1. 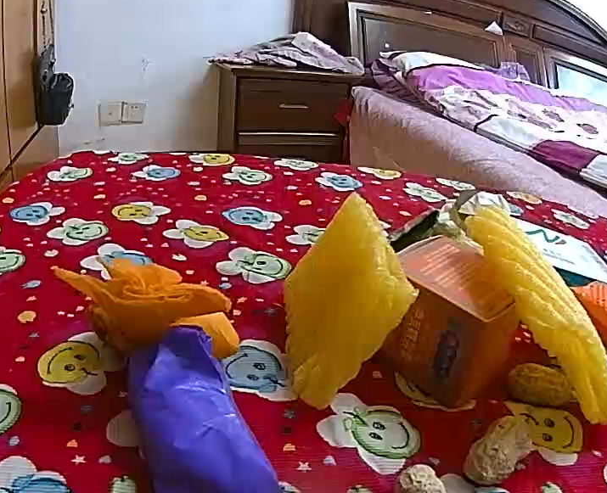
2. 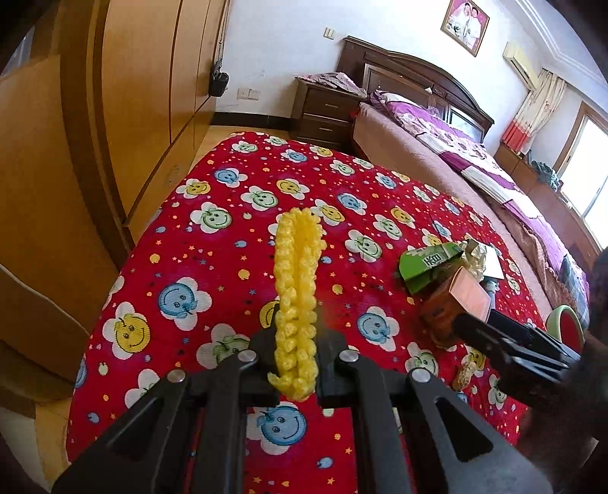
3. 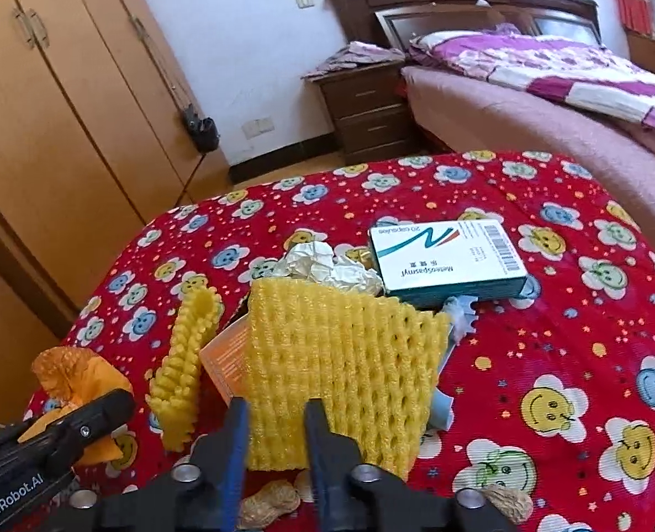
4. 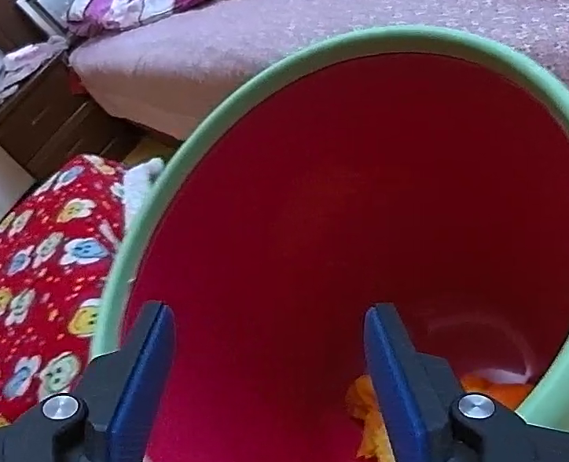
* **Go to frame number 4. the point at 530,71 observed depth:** 0.17 meters
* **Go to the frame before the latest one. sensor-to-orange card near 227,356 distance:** 0.15 meters
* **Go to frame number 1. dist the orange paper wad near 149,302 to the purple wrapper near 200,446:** 0.05 meters
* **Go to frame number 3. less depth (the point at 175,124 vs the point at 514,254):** the point at 514,254
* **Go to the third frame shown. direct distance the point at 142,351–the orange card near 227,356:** 0.13 meters
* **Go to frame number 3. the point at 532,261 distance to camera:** 0.20 meters
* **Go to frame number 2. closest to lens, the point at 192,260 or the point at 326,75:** the point at 192,260
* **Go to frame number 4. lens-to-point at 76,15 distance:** 1.56 meters
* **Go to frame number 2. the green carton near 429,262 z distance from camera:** 0.19 meters
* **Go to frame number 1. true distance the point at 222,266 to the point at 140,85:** 1.84 meters
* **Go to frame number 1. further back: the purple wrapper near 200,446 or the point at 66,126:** the point at 66,126
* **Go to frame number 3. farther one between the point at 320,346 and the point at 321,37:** the point at 321,37
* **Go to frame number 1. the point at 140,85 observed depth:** 1.90 meters
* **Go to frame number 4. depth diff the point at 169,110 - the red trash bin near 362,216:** 0.85 meters
